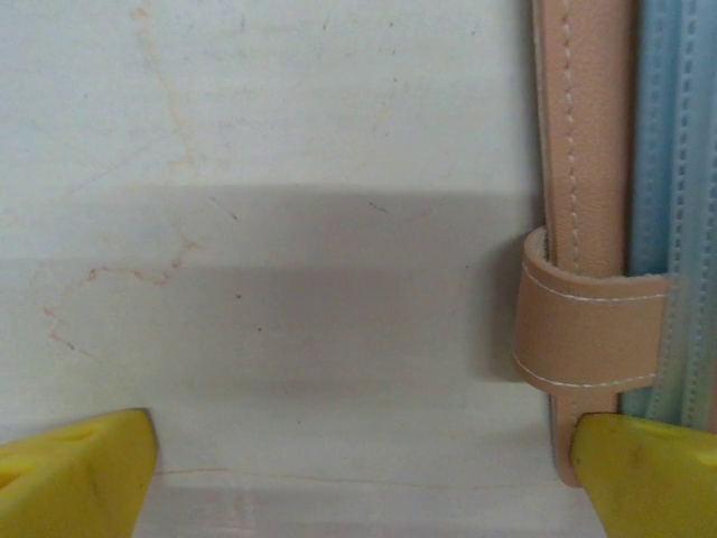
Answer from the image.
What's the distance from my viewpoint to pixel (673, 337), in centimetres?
Estimated at 6.4 cm.
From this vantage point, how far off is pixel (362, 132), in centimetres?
About 6.8 cm from the camera.
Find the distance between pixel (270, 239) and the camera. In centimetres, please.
7.6 cm or so.
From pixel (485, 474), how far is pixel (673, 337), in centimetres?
About 5.2 cm.
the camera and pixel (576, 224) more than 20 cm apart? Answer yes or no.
no
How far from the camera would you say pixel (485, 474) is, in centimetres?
About 9.7 cm from the camera.
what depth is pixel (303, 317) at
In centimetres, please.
Around 8.2 cm.
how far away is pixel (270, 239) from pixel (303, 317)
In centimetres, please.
They're about 1.6 cm apart.
